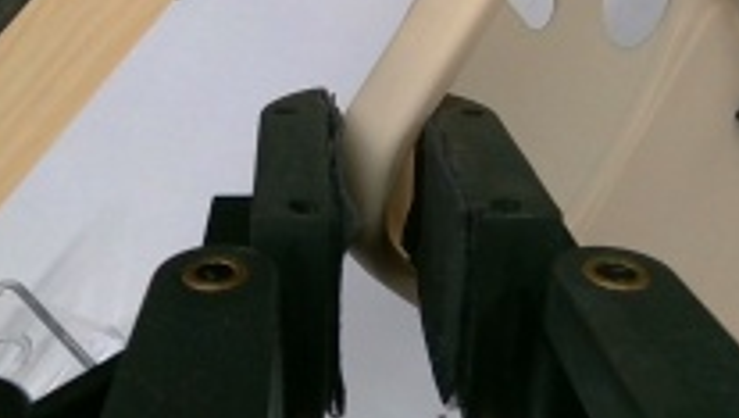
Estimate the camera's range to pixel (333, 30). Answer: 36.6 centimetres.
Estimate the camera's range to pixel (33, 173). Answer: 37.2 centimetres.
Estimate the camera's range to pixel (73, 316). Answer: 34.4 centimetres.
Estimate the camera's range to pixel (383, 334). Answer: 31.6 centimetres.
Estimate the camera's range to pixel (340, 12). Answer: 36.8 centimetres.
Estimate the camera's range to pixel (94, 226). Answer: 35.6 centimetres.
